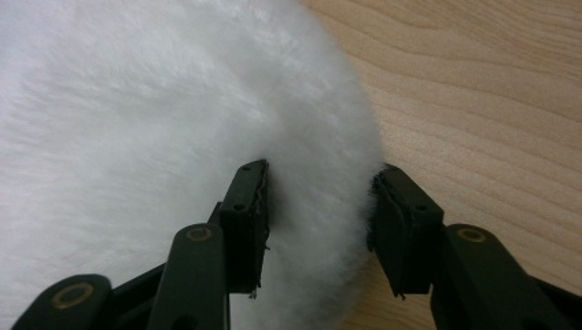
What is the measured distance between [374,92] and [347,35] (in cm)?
2.5

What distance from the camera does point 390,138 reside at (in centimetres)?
11.4

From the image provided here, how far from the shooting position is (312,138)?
0.092 meters

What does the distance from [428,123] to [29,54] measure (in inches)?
6.40

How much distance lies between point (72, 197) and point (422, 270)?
114mm

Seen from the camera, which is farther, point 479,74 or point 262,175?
point 479,74

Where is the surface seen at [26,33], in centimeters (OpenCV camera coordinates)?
(-10.9, -5.4, 12.2)

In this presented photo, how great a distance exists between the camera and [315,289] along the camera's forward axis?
93 millimetres

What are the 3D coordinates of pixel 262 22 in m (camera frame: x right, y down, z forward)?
(-0.009, -0.045, 0.093)

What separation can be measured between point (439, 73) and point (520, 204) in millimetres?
57

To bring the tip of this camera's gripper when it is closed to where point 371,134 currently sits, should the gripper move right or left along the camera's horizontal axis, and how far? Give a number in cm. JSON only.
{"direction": "right", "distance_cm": 1.8}

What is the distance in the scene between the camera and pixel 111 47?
0.324ft

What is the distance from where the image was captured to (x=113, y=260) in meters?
0.100

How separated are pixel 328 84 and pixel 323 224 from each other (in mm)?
43

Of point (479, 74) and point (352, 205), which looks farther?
point (479, 74)

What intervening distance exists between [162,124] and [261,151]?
0.114 feet

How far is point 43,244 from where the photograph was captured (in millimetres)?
104

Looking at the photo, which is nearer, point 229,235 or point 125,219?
point 229,235

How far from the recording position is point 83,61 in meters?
0.100

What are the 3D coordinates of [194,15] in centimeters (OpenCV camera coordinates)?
(-3.1, -4.8, 9.5)

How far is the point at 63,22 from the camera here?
11.5cm

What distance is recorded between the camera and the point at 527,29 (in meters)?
0.110

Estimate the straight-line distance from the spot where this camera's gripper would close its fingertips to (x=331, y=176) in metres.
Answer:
0.021

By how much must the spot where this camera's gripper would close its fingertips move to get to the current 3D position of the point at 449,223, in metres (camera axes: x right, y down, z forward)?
(0.052, 0.016, 0.001)

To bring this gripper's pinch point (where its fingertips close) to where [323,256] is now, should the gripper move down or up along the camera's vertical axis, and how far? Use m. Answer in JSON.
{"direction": "down", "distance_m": 0.022}
